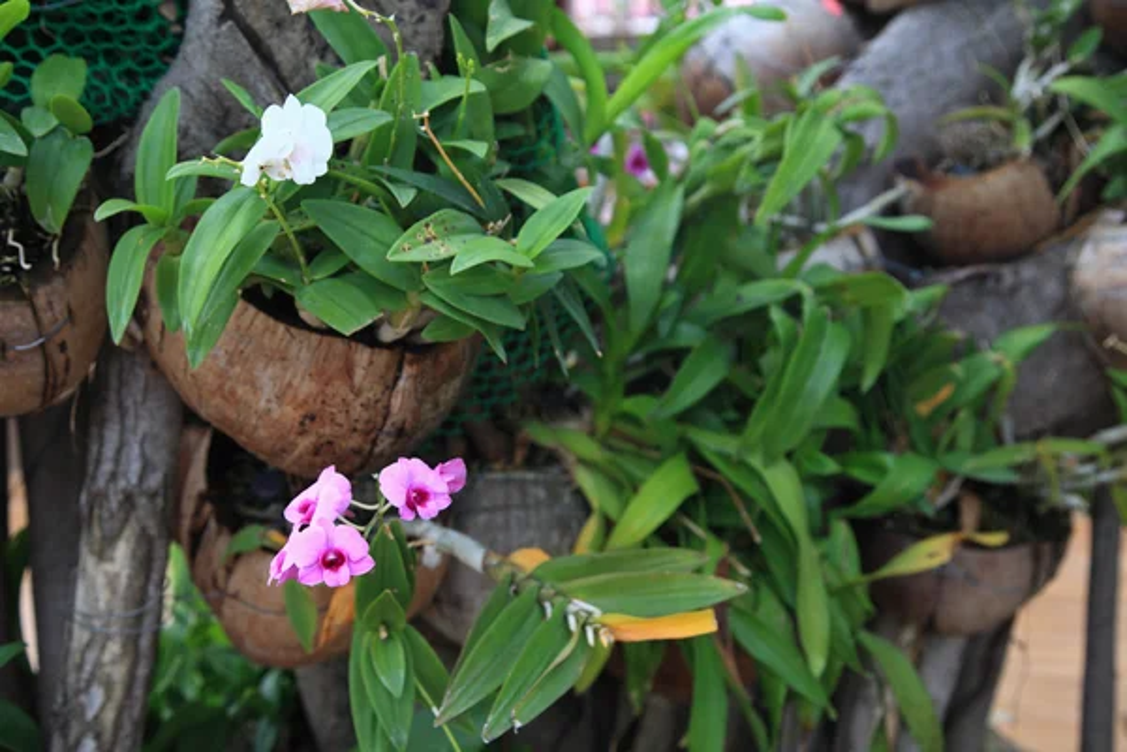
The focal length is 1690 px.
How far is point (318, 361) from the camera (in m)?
0.741
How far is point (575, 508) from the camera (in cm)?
91.8
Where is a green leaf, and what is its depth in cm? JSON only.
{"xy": [652, 593], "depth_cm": 73.4}
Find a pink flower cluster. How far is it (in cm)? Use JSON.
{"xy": [346, 542], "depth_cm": 64.1}
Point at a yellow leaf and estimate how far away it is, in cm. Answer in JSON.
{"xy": [660, 626], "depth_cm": 73.9}
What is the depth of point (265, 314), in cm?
74.0
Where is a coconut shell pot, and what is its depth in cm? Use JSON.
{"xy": [314, 390], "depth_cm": 74.5}
